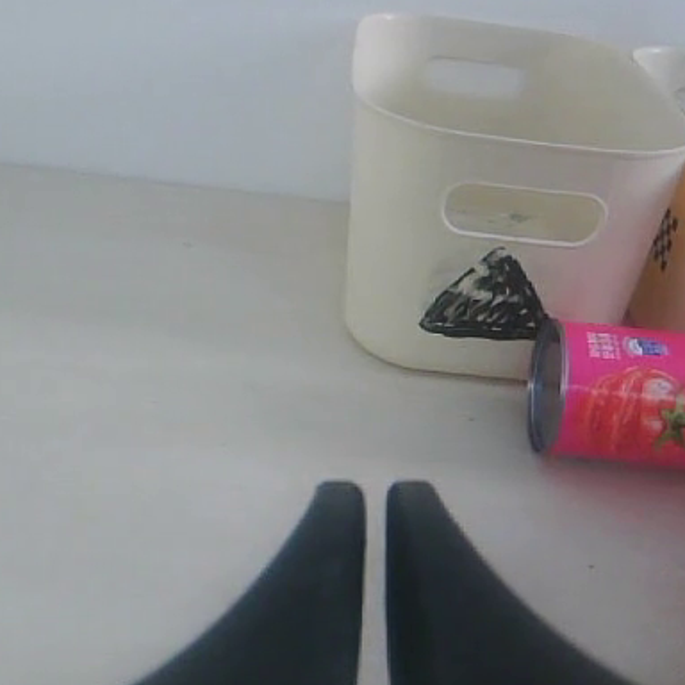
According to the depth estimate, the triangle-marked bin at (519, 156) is 40.4 centimeters from the camera.
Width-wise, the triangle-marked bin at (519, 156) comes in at 15.5 centimeters.
